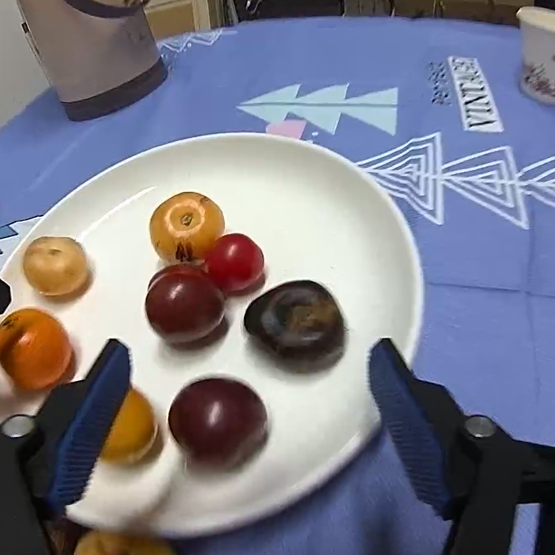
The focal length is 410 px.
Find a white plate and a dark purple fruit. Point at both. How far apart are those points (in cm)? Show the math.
White plate: at (321, 190), depth: about 24.9 cm
Dark purple fruit: at (294, 326), depth: about 17.8 cm
Offset in the image plane: about 7.5 cm
Depth offset = 24.9 - 17.8 = 7.1 cm
Distance = sqrt(offset in the image plane^2 + depth offset^2) = sqrt(7.5^2 + 7.1^2) = 10.3 cm
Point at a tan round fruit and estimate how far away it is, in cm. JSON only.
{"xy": [54, 266], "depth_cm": 23.2}
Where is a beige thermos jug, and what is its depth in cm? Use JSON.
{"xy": [83, 6], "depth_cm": 36.8}
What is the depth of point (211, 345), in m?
0.208
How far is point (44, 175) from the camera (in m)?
0.400
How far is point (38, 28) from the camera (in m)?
0.405
